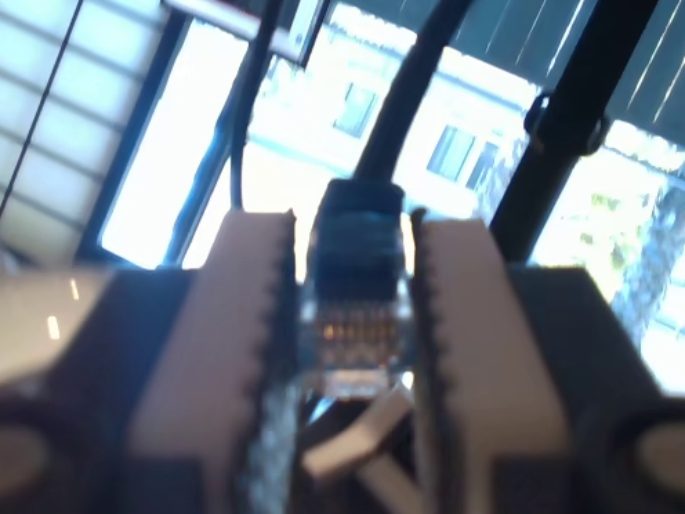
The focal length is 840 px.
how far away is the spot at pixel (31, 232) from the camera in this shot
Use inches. 116.5
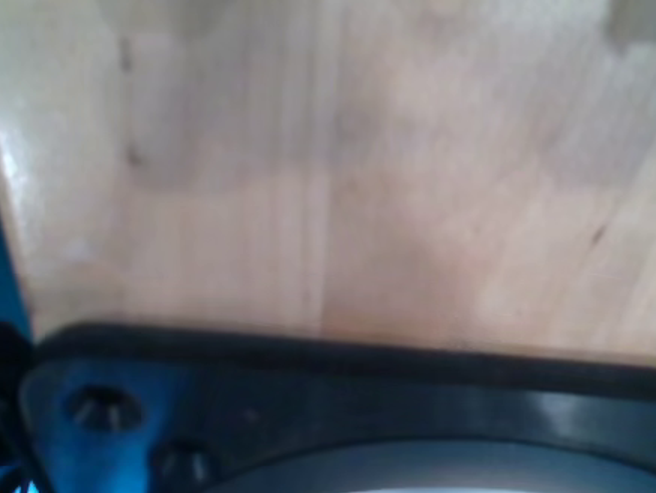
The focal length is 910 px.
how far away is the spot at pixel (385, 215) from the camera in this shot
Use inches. 4.5
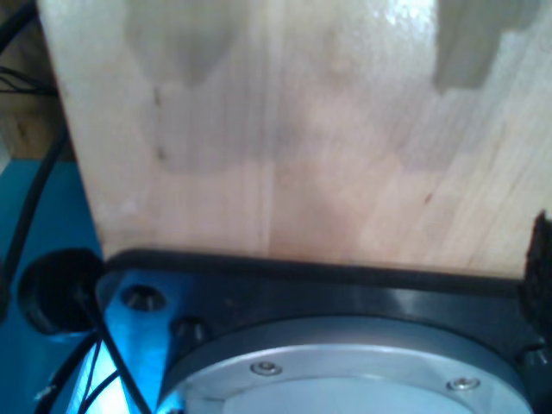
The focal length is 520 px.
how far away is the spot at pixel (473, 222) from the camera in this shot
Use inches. 4.7
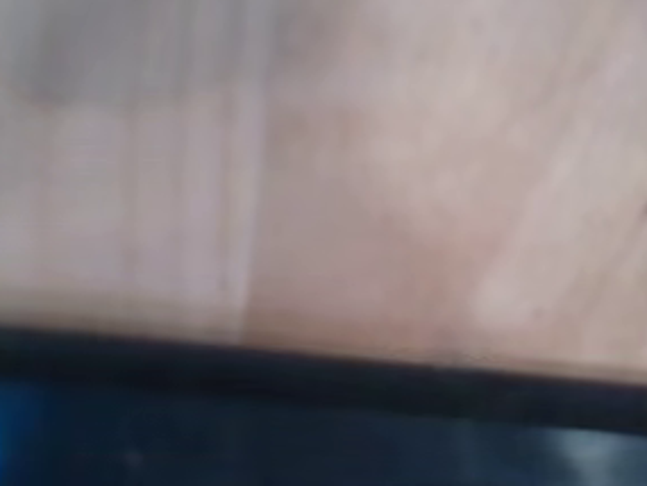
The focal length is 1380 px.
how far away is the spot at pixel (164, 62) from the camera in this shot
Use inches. 4.3
